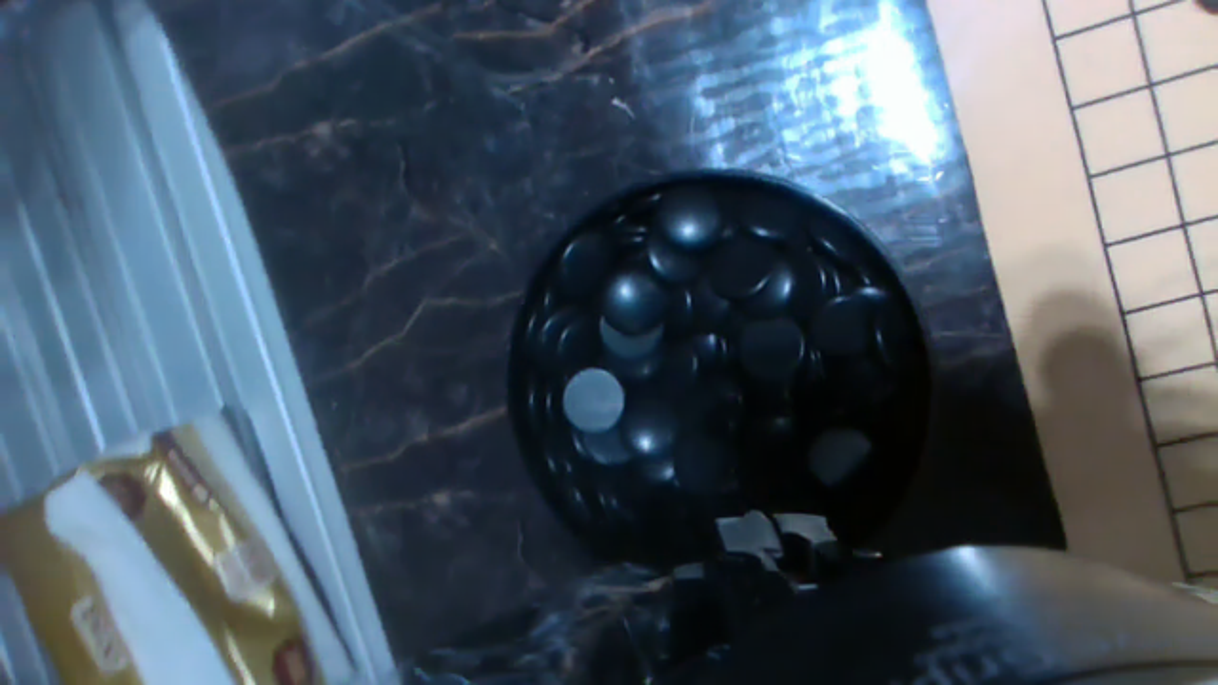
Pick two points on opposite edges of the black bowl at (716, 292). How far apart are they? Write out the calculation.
Actual size ≈ 12.6 cm
Edges: (508, 389), (924, 342)
Size in pixels = √((924 - 508)² + (389 - 342)²) = 419 px
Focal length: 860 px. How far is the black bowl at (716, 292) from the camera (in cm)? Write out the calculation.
Distance from the camera = focal length · actual size / size in pixels = 860 · 12.6 / 419 = 25.9 cm
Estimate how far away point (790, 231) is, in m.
0.256
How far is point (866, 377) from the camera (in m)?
0.257
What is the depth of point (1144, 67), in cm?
27.2
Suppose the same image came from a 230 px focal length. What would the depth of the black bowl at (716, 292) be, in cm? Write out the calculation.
Distance from the camera = focal length · actual size / size in pixels = 230 · 12.6 / 419 = 6.9 cm
